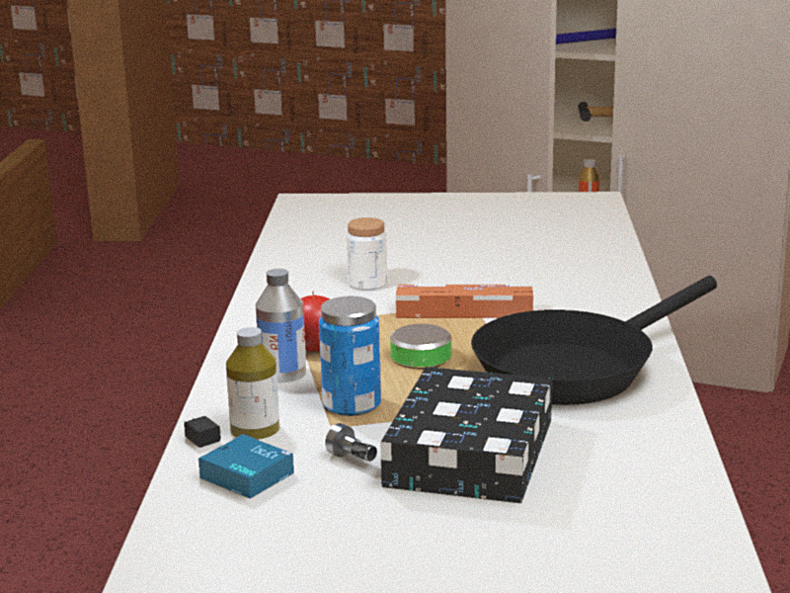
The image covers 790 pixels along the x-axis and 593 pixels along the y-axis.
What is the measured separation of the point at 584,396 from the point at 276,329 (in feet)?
1.340

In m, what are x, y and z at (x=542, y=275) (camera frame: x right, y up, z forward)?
(0.237, 0.034, 2.145)

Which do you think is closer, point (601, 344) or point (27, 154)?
point (601, 344)

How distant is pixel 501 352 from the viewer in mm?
1843

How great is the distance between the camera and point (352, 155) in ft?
17.732

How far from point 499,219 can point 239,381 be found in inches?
36.48

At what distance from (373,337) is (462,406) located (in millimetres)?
159

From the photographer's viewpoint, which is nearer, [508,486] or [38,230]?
[508,486]

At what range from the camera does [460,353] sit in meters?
1.861

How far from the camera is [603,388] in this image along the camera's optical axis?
168.9 cm

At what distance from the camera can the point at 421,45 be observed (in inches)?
201.90

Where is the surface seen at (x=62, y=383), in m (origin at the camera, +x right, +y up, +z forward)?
(-0.853, -0.224, 3.422)

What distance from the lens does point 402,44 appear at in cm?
515.6

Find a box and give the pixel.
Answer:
(468,435)

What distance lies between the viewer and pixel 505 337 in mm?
1855

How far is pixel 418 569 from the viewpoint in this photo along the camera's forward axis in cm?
135.6

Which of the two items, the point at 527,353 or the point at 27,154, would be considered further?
the point at 27,154

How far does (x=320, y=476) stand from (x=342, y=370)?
0.166 m
